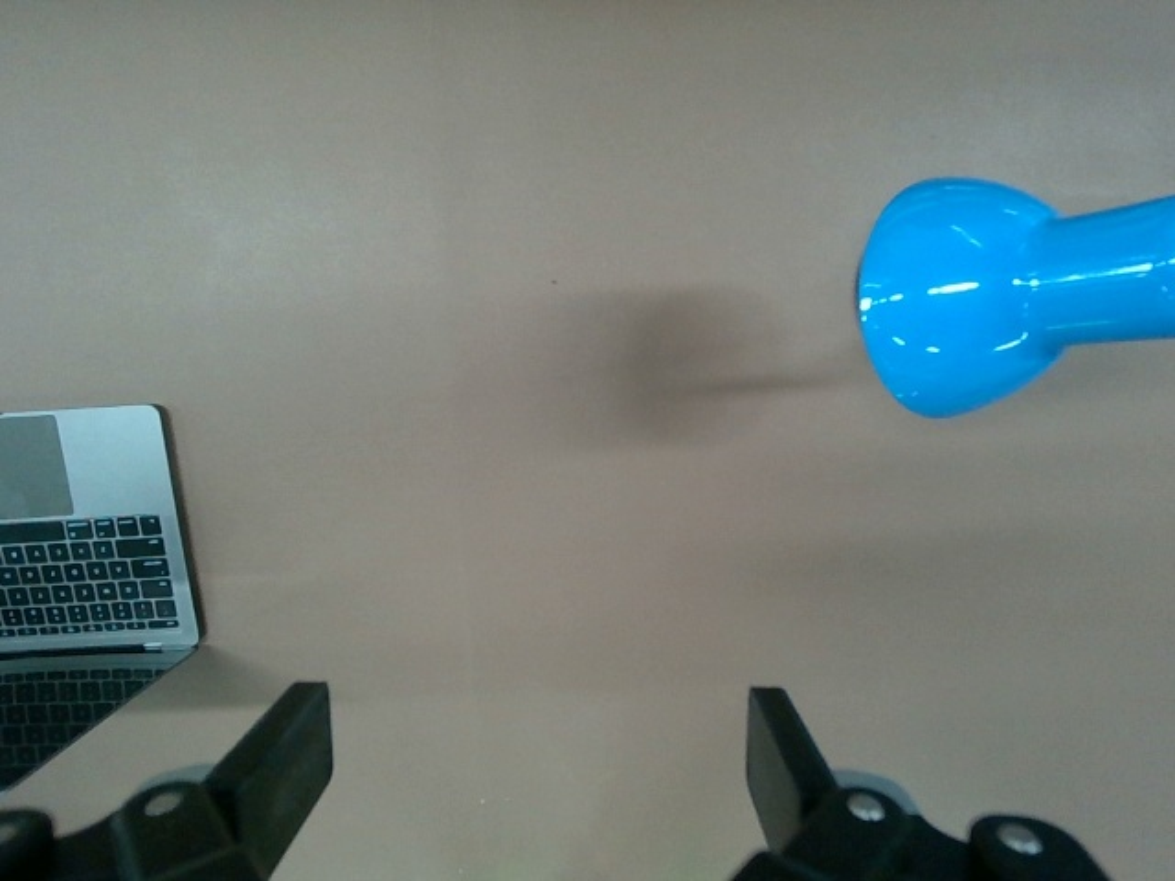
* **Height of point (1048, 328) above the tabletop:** 27.3 cm
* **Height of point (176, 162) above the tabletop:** 0.0 cm
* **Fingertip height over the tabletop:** 42.4 cm
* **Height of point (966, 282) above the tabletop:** 25.3 cm
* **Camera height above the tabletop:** 57.4 cm
